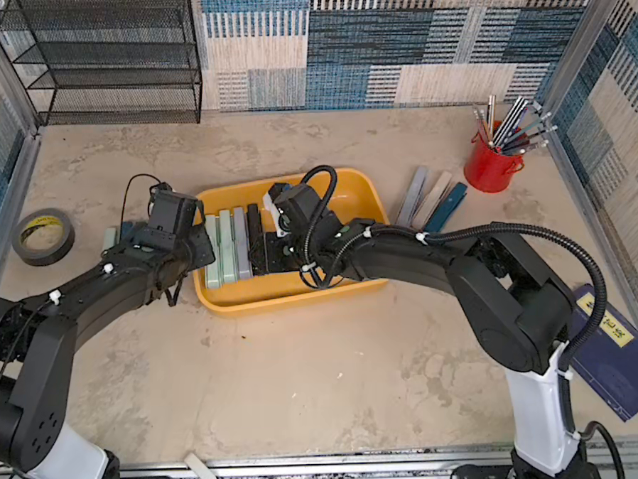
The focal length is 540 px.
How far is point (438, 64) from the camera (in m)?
1.180
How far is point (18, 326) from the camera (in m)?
0.498
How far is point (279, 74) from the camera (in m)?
1.199
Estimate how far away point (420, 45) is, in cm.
114.1
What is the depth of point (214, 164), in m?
1.149
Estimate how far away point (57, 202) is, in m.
1.090
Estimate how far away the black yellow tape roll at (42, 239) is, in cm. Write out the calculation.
Actual size ≈ 11.6 cm
Edge pixels: (12, 239), (73, 239)
Size in the image = 73 − 12 = 61 px
Depth = focal length × actual size / size in the image = 540 × 11.6 / 61 = 102.7 cm
